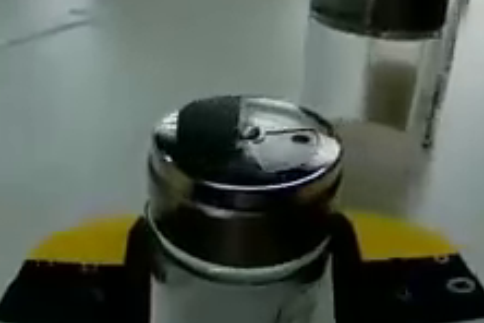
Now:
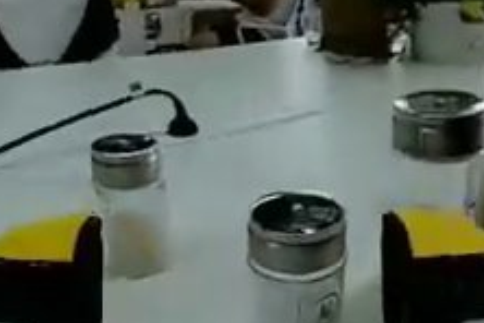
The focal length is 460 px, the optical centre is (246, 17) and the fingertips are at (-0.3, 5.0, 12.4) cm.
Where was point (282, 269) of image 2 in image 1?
[228, 259]
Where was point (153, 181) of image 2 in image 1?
out of view
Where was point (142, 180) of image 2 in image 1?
out of view
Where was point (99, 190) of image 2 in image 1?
out of view
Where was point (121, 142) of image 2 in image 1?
out of view
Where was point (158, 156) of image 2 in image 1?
out of view
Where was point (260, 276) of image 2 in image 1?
[189, 271]
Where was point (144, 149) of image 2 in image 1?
out of view
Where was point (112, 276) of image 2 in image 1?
out of view
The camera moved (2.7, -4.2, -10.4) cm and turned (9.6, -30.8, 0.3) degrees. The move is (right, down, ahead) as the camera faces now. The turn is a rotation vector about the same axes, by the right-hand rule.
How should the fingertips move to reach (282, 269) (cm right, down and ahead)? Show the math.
Same point in image 1: (228, 259)
Lens distortion: large, but it has little effect on this depth
Corrected for the turn = (228, 259) rotated by (-9.6, 30.8, -0.3) degrees = (514, 416)
Shift in x = 514 - 282 = 232 px
Pixels from centre = 514 - 246 = 268 px
Depth = (focal length * move right - pixels from centre * move ahead) / shift = (460 * 2.7 - 268 * (-10.4)) / 232 = (1242 - (-2787.2)) / 232 = 4029.2 / 232 = 17.4 cm
Right of the camera ~ 1.5 cm
Down from the camera ~ 10.7 cm
Offset = (right, down, depth) - fingertips = (1.5, 10.7, 17.4) - (-0.3, 5.0, 12.4) = (1.8, 5.7, 5.0) cm
Between the fingers? no
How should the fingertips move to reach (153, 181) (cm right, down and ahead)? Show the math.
Same point in image 1: out of view, so can't triangulate
Estimated depth ~ 26.1 cm
Right of the camera ~ -5.6 cm
Down from the camera ~ 9.9 cm
Offset = (right, down, depth) - fingertips = (-5.6, 9.9, 26.1) - (-0.3, 5.0, 12.4) = (-5.3, 4.9, 13.7) cm
Between the fingers? no
